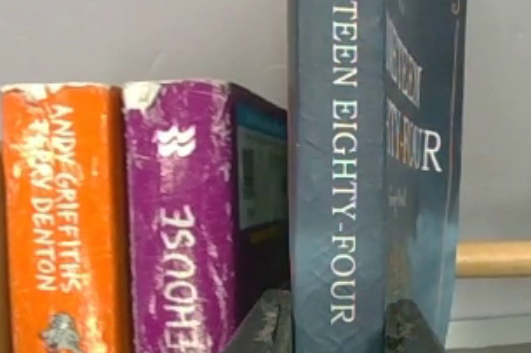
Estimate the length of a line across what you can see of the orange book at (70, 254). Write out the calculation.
Real size: about 2.4 cm
Opposite edges: (7, 258), (127, 252)
Apparent size = sqrt((127 - 7)^2 + (258 - 252)^2) = 120 px
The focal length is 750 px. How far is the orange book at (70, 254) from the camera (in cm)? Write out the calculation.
Depth = focal length * real size / apparent size = 750 * 2.4 / 120 = 15.0 cm
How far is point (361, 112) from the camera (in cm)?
12.0
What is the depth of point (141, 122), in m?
0.158
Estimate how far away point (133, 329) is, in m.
0.164
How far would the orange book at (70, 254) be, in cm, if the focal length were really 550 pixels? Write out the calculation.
Depth = focal length * real size / apparent size = 550 * 2.4 / 120 = 11.0 cm
